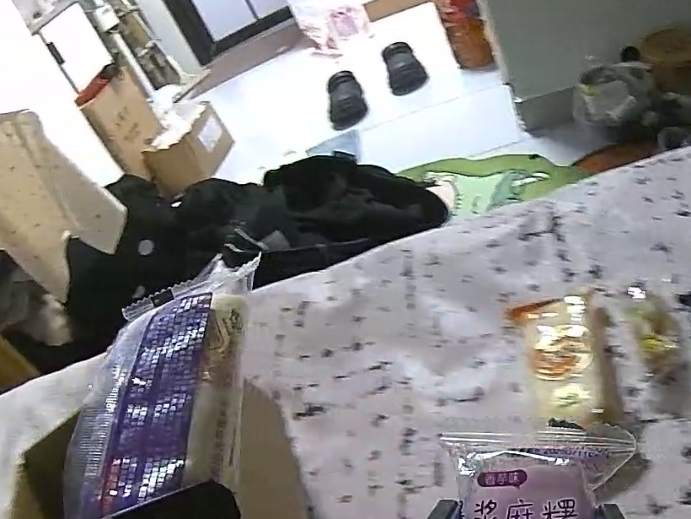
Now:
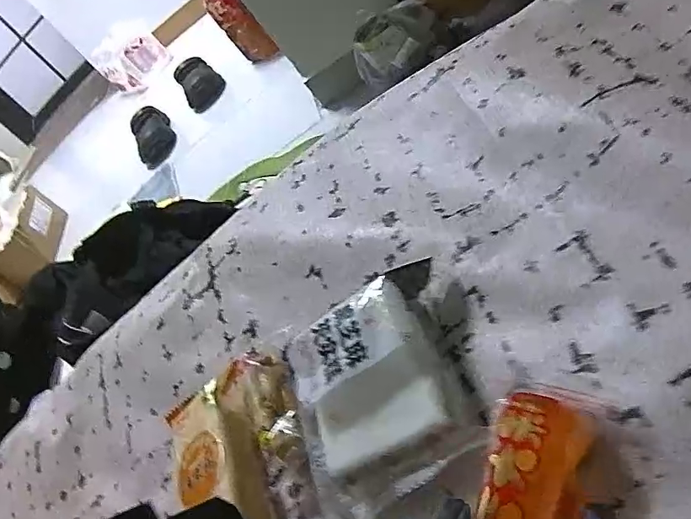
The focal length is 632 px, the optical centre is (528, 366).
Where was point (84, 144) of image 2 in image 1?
[261, 85]
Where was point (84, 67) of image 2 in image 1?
[282, 13]
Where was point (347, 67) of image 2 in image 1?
[562, 102]
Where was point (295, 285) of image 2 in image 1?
[643, 251]
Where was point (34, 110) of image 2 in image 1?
[217, 36]
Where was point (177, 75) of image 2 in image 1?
[384, 53]
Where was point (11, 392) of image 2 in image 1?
[140, 279]
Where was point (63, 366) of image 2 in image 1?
[213, 272]
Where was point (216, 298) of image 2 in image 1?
[558, 240]
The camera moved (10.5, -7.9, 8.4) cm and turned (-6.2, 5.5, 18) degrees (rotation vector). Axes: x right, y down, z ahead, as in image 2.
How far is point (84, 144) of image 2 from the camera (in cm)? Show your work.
Match in image 1: (261, 85)
Lens distortion: too large to triangulate
Estimated depth ~ 176.6 cm
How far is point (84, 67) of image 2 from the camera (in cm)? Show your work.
Match in image 1: (282, 13)
Lens distortion: too large to triangulate
Estimated depth ~ 205.9 cm
